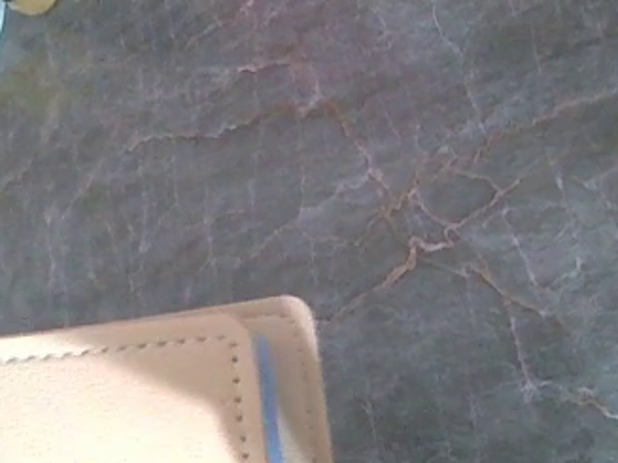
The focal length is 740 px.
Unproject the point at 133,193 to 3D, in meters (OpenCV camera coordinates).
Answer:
(-0.072, -0.015, 0.306)

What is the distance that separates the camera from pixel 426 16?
0.231 metres

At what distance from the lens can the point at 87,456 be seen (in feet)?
0.363

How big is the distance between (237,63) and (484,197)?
0.117 m

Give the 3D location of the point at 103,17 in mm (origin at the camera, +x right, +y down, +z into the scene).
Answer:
(-91, -94, 339)

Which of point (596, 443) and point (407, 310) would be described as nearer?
point (596, 443)

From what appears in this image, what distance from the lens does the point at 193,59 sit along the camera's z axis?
29.6cm

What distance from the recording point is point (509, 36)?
0.212 m

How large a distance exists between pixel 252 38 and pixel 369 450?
153mm

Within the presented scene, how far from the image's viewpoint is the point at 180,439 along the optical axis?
0.109 meters

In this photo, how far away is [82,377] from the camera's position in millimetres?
111

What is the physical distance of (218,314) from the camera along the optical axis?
0.110 meters

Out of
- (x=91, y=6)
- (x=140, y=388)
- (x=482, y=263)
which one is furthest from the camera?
(x=91, y=6)

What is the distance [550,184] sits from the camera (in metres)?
0.197

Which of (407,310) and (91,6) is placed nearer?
(407,310)

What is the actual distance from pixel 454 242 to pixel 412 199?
0.020m

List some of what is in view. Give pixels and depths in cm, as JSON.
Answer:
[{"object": "blue card", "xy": [274, 443], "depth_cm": 11.0}]

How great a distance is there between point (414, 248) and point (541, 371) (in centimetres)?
5.3
